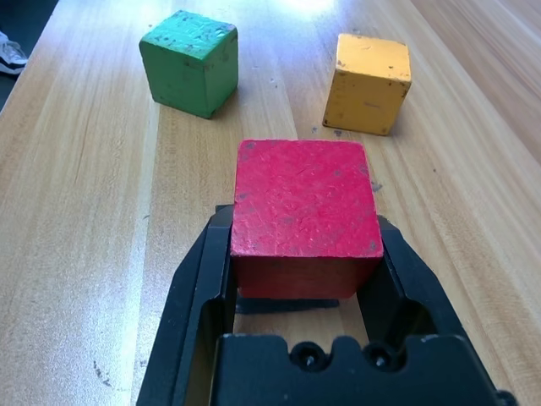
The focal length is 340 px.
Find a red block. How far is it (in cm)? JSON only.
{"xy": [307, 237], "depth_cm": 9.3}
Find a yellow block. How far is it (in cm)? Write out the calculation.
Pixel: (370, 85)
Edges: (361, 131), (378, 39)
Size in pixels = sqrt((378 - 361)^2 + (131 - 39)^2) = 94 px
Actual size ≈ 5.3 cm
Distance from the camera = focal length * actual size / size in pixels = 340 * 5.3 / 94 = 19.2 cm
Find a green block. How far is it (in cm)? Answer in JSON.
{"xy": [190, 51], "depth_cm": 17.3}
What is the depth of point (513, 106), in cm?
22.6
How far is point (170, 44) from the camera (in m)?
0.175
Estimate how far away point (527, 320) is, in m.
0.139
